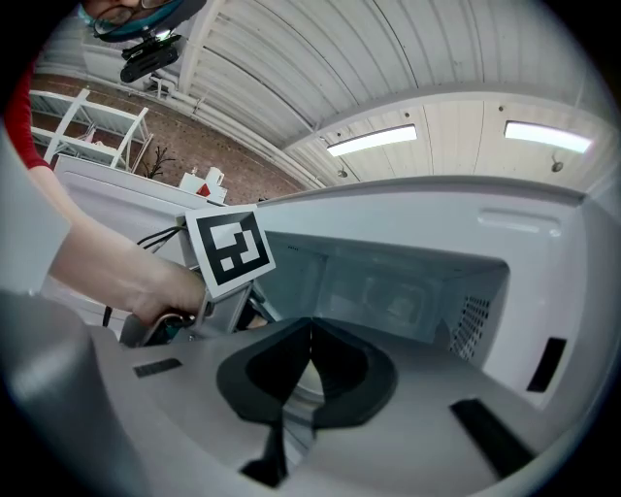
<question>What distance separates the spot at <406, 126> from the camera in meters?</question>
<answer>Roughly 1.03 m.</answer>
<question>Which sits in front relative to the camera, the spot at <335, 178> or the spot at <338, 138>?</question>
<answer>The spot at <338, 138> is closer.</answer>
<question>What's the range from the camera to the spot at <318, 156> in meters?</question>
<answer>Around 2.34 m.</answer>
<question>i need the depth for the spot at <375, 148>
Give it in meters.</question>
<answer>Approximately 1.80 m.</answer>
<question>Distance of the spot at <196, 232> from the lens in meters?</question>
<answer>Around 0.09 m.</answer>
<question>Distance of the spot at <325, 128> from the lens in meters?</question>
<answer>Close to 1.51 m.</answer>
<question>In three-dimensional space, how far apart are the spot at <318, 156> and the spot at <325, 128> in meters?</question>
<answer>roughly 0.84 m</answer>
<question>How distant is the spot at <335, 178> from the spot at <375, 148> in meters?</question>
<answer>It comes to 1.20 m.</answer>
